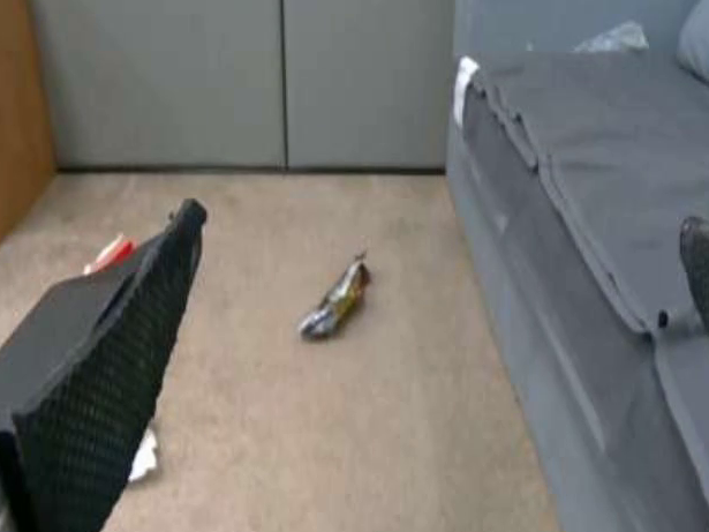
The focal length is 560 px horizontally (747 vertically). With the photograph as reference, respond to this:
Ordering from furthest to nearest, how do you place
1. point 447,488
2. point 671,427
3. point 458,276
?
point 458,276
point 447,488
point 671,427

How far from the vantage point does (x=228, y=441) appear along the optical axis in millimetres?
754

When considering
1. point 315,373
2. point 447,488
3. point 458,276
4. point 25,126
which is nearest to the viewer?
point 447,488

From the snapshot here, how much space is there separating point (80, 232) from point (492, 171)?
0.868 meters

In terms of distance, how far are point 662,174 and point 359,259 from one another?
561mm

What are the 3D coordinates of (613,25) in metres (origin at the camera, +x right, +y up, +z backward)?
(0.529, 0.367, -1.089)

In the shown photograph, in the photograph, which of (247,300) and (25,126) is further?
(25,126)

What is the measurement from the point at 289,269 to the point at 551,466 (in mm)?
582

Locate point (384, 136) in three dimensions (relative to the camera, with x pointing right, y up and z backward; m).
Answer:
(0.077, 0.240, -1.387)

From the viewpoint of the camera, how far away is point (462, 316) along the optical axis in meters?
0.953

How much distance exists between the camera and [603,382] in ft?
1.438

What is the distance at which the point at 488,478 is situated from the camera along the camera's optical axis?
27.10 inches

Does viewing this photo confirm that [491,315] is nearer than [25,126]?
Yes

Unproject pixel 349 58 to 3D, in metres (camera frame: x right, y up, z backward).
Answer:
(-0.009, 0.368, -1.322)

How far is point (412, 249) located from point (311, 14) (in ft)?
1.600

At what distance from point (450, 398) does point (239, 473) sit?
297 mm

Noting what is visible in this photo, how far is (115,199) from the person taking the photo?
4.307 feet

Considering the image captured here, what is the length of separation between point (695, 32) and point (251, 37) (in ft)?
3.023

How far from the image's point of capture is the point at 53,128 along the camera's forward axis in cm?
137.8

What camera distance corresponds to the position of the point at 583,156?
61.1cm

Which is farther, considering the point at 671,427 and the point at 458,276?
the point at 458,276

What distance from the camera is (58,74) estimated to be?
133.1 cm

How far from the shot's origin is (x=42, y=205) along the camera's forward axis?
4.204 ft
